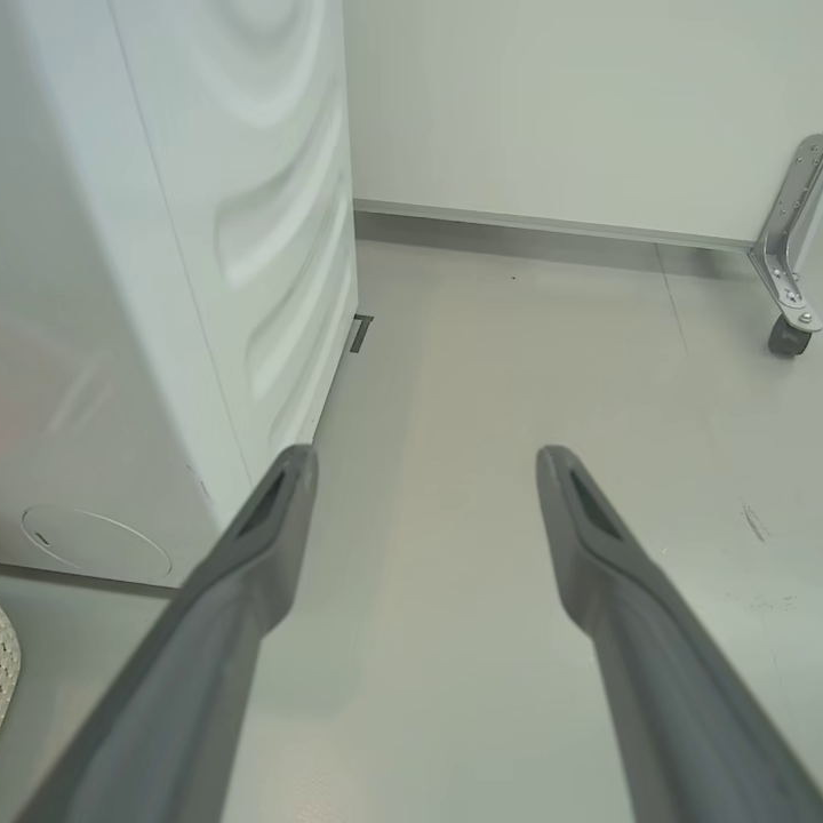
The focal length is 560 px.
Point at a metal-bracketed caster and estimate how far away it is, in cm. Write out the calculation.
Pixel: (797, 324)
Endpoints: (783, 354), (791, 162)
Size in the image = √((791 − 783)² + (354 − 162)²) = 192 px
Actual size ≈ 25.5 cm
Depth = focal length × actual size ÷ size in the image = 560 × 25.5 ÷ 192 = 74.4 cm
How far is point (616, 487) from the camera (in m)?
0.59
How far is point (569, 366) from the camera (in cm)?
73.2
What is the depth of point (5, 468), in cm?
36.9
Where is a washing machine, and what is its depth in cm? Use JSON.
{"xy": [15, 276], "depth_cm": 25.2}
